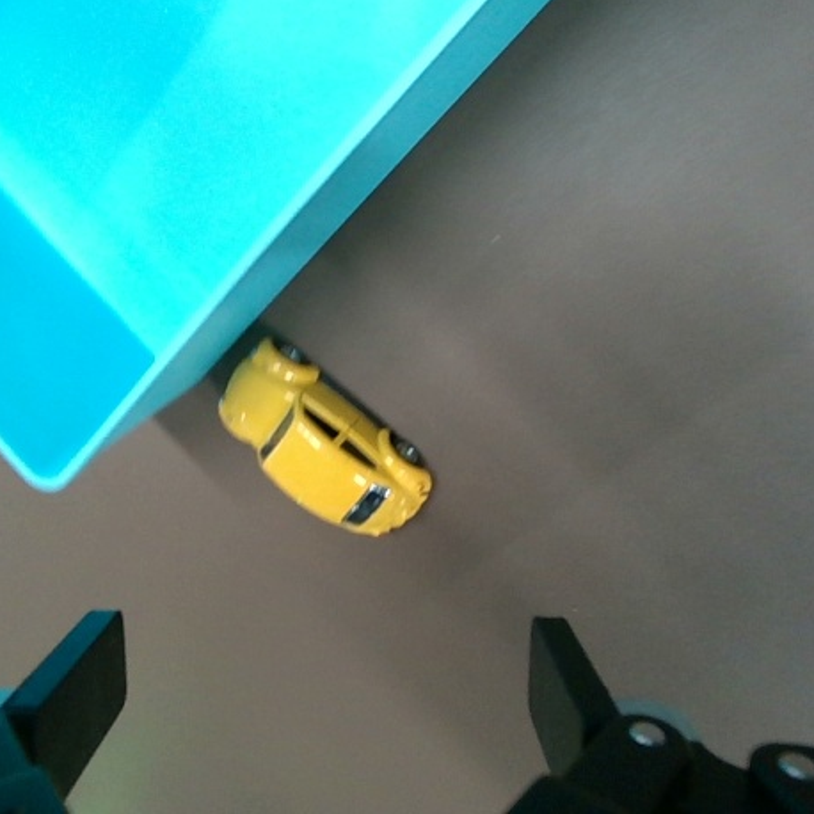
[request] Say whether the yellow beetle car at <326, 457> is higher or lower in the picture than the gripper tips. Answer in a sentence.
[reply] In the picture, the yellow beetle car at <326, 457> appears higher than the gripper tips.
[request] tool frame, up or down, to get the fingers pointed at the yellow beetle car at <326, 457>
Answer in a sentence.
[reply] In the gripper's own frame, pointing straight at the yellow beetle car at <326, 457> requires the gripper to move up.
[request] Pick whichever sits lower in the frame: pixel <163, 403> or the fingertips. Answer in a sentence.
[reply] The fingertips are lower in the frame.
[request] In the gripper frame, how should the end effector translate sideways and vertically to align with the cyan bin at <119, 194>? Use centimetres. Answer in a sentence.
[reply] The in-plane displacement from the gripper axis to the cyan bin at <119, 194> amounts to 10.9 cm to the left and 14.3 cm up.
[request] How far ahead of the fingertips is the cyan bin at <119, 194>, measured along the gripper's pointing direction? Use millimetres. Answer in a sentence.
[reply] For the fingertips to be even with the cyan bin at <119, 194>, the arm must advance 174 mm.
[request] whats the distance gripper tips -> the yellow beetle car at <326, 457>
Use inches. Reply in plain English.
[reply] Straight-line range from the fingertips to the yellow beetle car at <326, 457>: 5.5 in.
